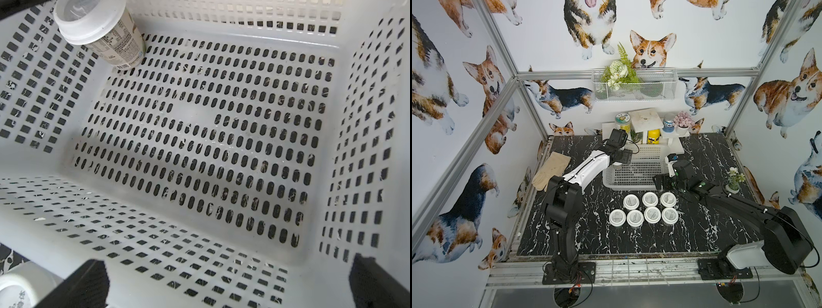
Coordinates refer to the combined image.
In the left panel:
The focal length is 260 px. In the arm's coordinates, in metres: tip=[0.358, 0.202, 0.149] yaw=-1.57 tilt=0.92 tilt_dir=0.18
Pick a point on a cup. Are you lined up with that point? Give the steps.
Cup: pixel (92, 7)
Where the gripper would land if lowered straight down: (264, 262)
Error right in the picture ≈ -0.157 m
Error up in the picture ≈ 0.214 m
Picture right, in the arm's axes = (cos(yaw), sin(yaw)) = (cos(-1.57), sin(-1.57)) = (0.001, -1.000)
Picture up, in the arm's axes = (-sin(yaw), cos(yaw)) = (1.000, 0.001)
Move = error right × picture right + error up × picture up = -0.157 × (0.001, -1.000) + 0.214 × (1.000, 0.001) = (0.214, 0.157) m
Target = tip + move = (0.358, 0.202) + (0.214, 0.157) = (0.572, 0.359) m
Distance to move = √(0.214² + 0.157²) = 0.265 m
Lined up (within 0.02 m)? 0.265 ≥ 0.02, so no
